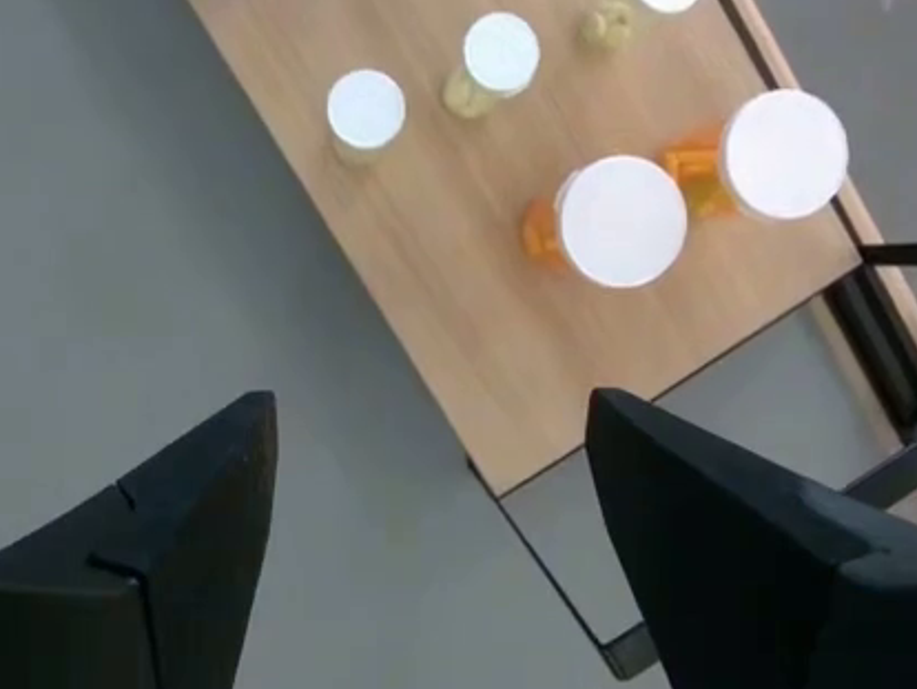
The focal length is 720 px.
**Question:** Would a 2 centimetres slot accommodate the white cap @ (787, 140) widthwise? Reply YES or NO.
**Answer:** NO

